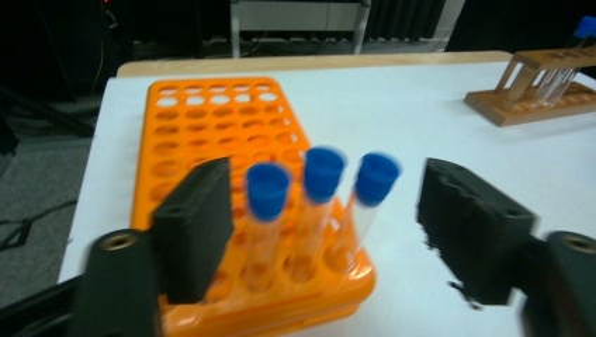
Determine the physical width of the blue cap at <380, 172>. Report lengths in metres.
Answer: 0.014
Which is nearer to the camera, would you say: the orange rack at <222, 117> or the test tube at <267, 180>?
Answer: test tube
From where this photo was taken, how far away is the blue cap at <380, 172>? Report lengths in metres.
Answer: 0.121
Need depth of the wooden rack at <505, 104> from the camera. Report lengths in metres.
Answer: 0.392
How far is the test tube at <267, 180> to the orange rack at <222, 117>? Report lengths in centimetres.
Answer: 18.1
